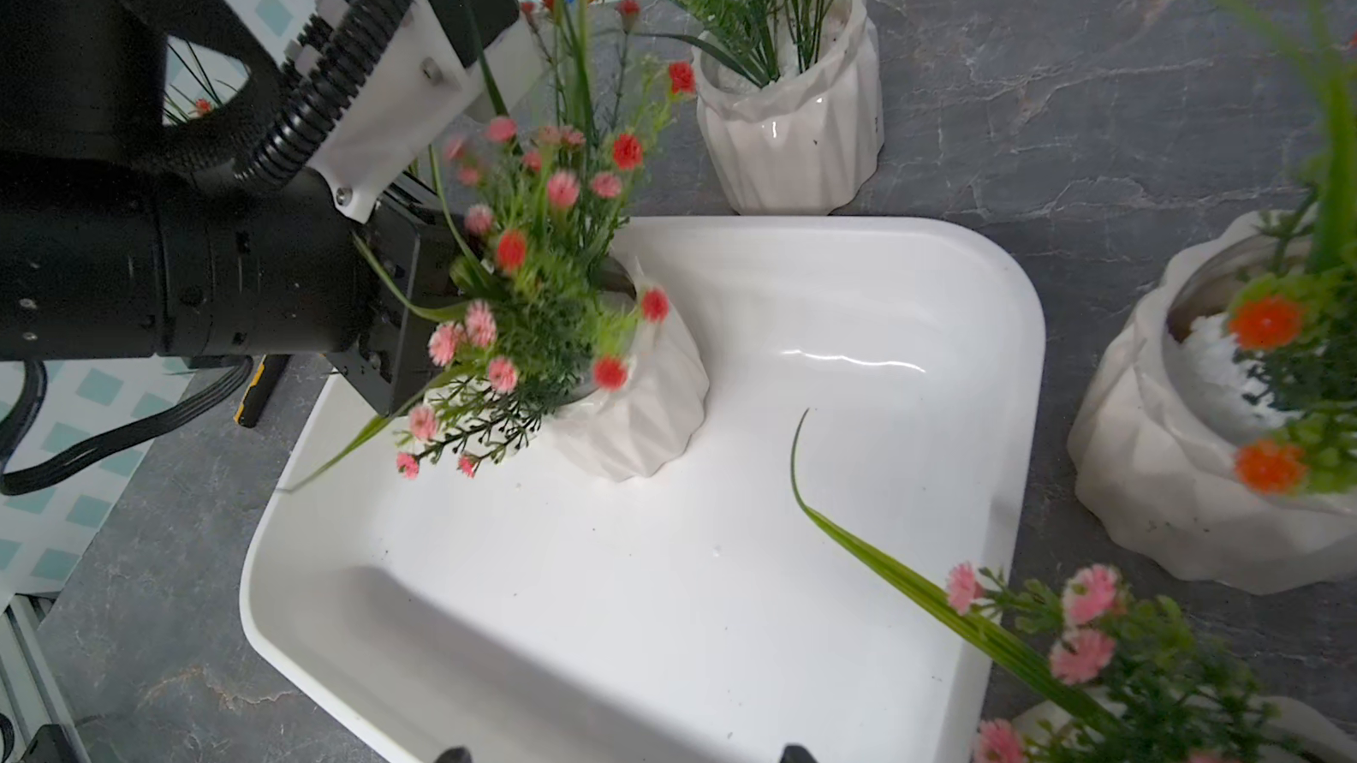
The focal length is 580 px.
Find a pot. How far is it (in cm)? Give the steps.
Position in the image: (792, 137)
Opposite edges: (697, 105), (880, 92)
Size in pixels = √((880 − 697)² + (105 − 92)²) = 183 px
Actual size ≈ 8.9 cm
Depth = focal length × actual size ÷ size in pixels = 580 × 8.9 ÷ 183 = 28.2 cm
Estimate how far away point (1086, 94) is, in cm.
27.9
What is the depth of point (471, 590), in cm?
33.2
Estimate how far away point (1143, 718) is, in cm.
9.2
